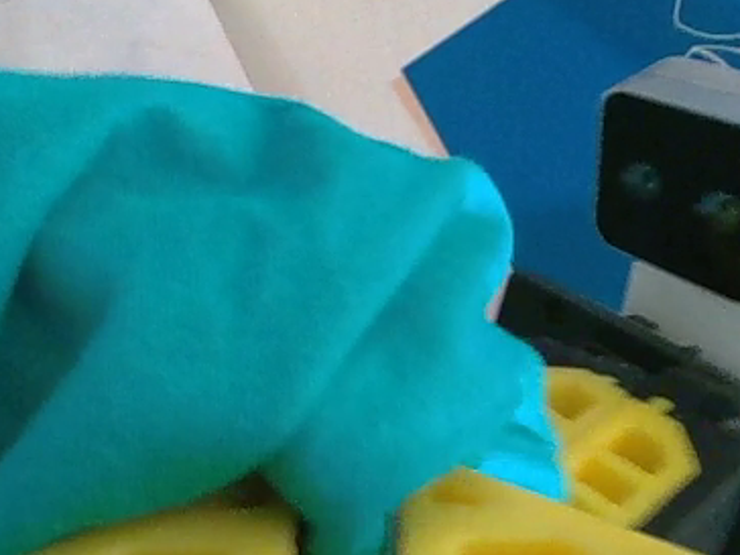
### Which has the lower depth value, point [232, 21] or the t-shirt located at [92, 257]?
t-shirt located at [92, 257]

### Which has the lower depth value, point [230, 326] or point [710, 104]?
point [230, 326]

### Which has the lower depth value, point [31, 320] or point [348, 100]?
point [31, 320]

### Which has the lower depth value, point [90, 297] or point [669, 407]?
point [90, 297]

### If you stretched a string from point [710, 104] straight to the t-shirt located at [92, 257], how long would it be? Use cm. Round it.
13

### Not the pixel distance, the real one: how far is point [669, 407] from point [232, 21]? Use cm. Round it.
74

